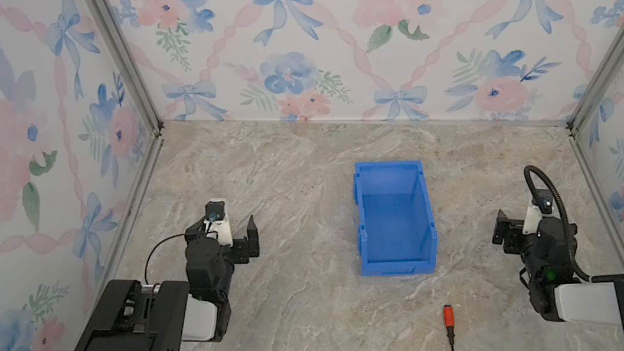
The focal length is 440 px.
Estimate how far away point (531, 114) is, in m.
1.245
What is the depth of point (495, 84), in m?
1.162
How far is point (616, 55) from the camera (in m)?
1.050
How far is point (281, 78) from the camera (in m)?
1.148
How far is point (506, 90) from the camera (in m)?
1.182
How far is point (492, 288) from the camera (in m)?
0.930
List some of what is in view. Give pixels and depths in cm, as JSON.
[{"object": "blue plastic bin", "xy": [396, 227], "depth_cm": 101.4}]
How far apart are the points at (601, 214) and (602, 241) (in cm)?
8.4
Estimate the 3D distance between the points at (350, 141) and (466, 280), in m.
0.466
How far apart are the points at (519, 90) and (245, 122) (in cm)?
75.0
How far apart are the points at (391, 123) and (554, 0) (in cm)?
49.0
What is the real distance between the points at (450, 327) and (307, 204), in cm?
41.7
